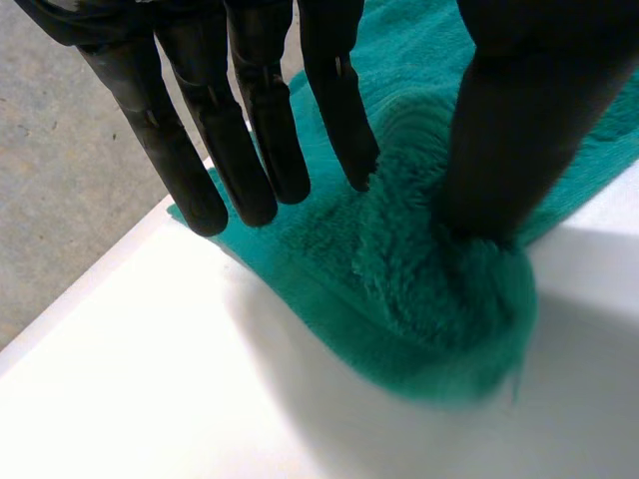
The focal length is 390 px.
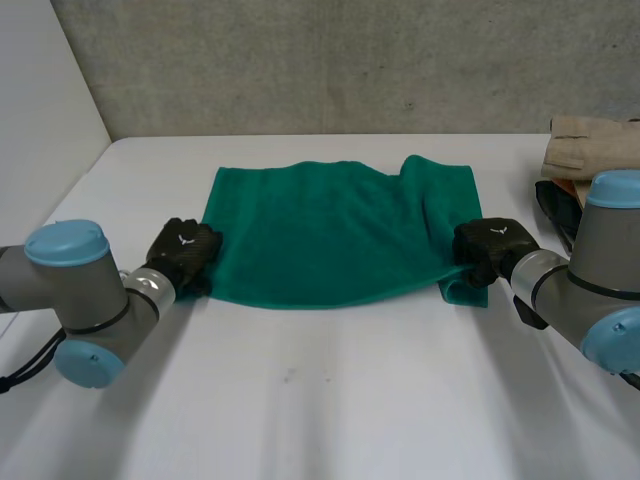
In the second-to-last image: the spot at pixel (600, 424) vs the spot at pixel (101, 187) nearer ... the spot at pixel (600, 424)
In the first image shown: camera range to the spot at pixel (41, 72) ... 46.5 centimeters
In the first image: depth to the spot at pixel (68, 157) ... 49.3 centimeters
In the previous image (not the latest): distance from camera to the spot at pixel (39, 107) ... 47.0 centimeters
